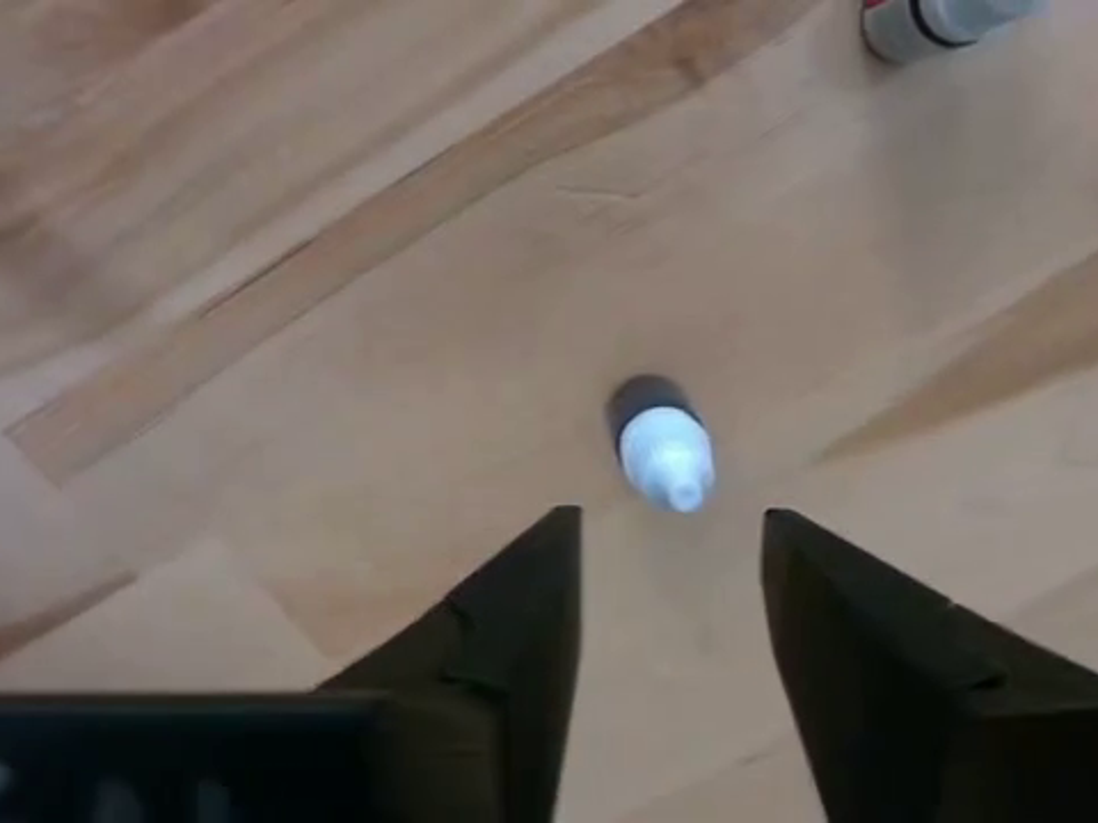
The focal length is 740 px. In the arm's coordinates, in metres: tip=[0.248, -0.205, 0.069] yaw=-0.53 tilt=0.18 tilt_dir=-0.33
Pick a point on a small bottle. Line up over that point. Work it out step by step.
Small bottle: at (664, 444)
Where the gripper would land: (636, 460)
Offset right in the picture: about 0.005 m
Offset up in the picture: about 0.004 m
Picture right, in the arm's axes = (cos(yaw), sin(yaw)) = (cos(-0.53), sin(-0.53)) = (0.863, -0.506)
Picture up, in the arm's axes = (-sin(yaw), cos(yaw)) = (0.506, 0.863)
Move = offset right * picture right + offset up * picture up = 0.005 * (0.863, -0.506) + 0.004 * (0.506, 0.863) = (0.006, 0.001) m
Target = tip + move = (0.248, -0.205) + (0.006, 0.001) = (0.254, -0.204) m
Length of the move = sqrt(0.006^2 + 0.001^2) = 0.006 m
Lined up before the move (within 0.02 m)? 0.006 < 0.02, so yes
